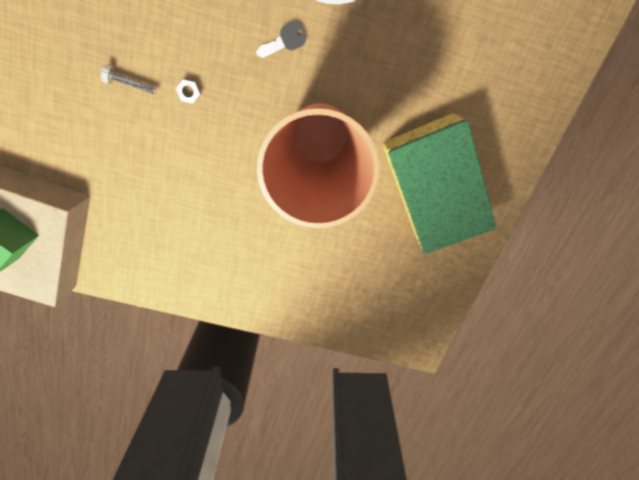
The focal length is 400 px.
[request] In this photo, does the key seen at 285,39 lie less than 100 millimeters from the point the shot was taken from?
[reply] No.
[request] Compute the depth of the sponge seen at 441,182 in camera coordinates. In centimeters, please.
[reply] Looks like 32.9 centimeters.
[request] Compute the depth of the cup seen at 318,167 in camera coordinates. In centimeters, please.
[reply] Around 34.6 centimeters.
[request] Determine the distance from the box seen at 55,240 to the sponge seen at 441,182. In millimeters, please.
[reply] Roughly 335 millimeters in a straight line.
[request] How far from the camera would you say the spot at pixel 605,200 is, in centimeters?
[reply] That's 111.0 centimeters.
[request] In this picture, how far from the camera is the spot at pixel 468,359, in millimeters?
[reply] 1361 millimeters.
